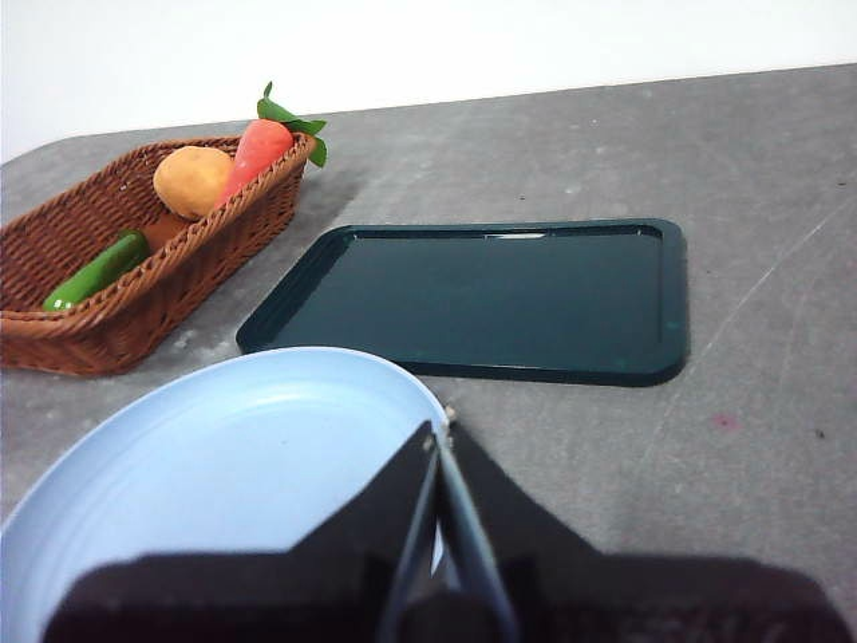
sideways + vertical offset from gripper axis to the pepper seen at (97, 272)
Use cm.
23.7 centimeters left; 4.9 centimeters down
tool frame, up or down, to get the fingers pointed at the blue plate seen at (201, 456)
down
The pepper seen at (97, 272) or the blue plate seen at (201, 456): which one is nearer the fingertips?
the blue plate
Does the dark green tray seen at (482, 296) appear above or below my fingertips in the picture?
above
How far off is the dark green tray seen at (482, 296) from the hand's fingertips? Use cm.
~26.6 centimeters
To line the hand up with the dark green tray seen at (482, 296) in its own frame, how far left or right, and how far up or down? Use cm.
2.7 centimeters right; 5.3 centimeters down
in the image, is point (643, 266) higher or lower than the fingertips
higher
